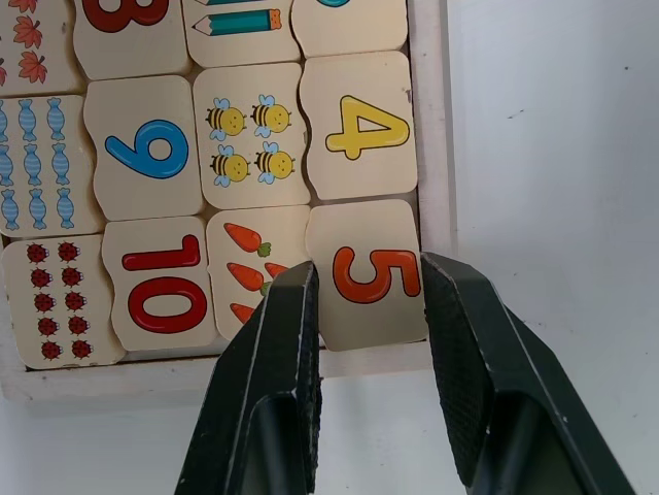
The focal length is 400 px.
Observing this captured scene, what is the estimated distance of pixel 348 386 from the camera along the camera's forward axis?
4.56 inches

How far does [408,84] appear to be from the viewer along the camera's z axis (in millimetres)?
100

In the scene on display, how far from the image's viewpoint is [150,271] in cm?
10.7

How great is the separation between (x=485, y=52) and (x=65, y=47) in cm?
10.7

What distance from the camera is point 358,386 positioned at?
11.6 cm

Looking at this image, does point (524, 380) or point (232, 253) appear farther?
point (232, 253)

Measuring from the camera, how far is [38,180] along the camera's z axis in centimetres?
10.5

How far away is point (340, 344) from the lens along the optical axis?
9.8cm

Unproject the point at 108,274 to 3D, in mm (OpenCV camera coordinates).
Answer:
(-59, 8, 108)

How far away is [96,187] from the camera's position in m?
0.105

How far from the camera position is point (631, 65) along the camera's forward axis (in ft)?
0.341

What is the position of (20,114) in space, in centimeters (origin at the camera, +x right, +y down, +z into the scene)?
(-8.0, -3.4, 10.3)

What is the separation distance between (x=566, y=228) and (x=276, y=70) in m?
0.088

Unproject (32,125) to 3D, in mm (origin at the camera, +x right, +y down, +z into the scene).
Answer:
(-77, -31, 103)

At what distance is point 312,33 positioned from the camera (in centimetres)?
9.8

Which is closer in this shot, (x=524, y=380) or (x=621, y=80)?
(x=524, y=380)

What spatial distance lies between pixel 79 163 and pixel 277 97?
0.179 feet

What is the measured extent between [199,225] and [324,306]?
39mm

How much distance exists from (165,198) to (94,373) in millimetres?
55

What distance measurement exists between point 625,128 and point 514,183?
0.033 m
